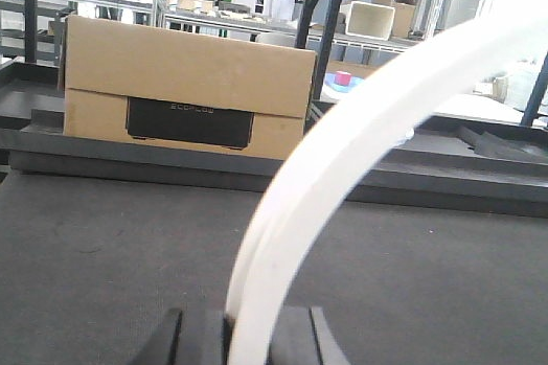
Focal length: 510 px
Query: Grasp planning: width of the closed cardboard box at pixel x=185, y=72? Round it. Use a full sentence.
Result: Edge to edge, the closed cardboard box at pixel x=185, y=72 spans 21 cm.
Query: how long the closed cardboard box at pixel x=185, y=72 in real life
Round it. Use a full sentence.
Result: Judging from the image, the closed cardboard box at pixel x=185, y=72 is about 45 cm long.
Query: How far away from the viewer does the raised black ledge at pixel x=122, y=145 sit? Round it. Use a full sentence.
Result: The raised black ledge at pixel x=122, y=145 lies at roughly 94 cm from the camera.
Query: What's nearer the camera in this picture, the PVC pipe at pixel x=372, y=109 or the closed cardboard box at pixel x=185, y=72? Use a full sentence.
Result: Comparing the PVC pipe at pixel x=372, y=109 and the closed cardboard box at pixel x=185, y=72, the smaller distance from the camera belongs to the PVC pipe.
